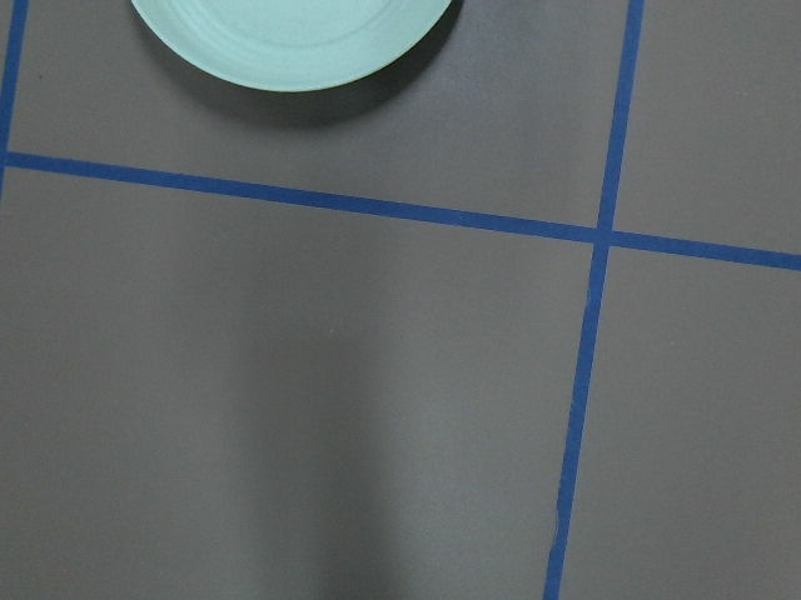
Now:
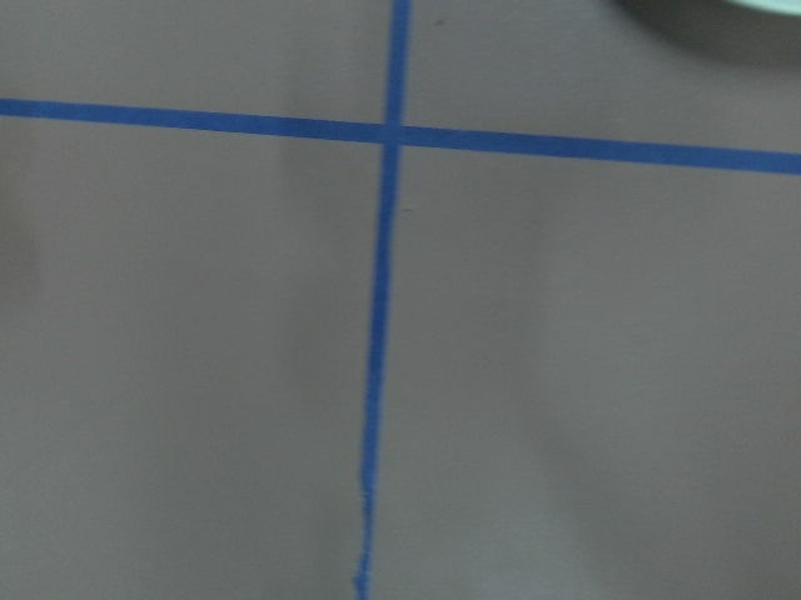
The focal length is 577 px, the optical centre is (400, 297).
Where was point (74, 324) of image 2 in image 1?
out of view
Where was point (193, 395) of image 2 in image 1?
out of view
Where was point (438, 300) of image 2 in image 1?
[31, 292]
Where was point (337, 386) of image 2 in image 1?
out of view
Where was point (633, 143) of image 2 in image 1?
[179, 175]
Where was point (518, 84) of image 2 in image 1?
[95, 126]
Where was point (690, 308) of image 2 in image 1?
[223, 302]
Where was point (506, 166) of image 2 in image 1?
[85, 187]
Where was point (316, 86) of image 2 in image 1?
out of view
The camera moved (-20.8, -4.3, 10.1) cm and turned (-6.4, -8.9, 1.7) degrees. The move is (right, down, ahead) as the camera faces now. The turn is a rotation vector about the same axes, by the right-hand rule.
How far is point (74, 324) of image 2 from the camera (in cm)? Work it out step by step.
Same point in image 1: out of view, so can't triangulate
Depth ≈ 35.8 cm
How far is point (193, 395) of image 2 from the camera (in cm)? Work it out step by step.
Same point in image 1: out of view, so can't triangulate
Depth ≈ 35.2 cm
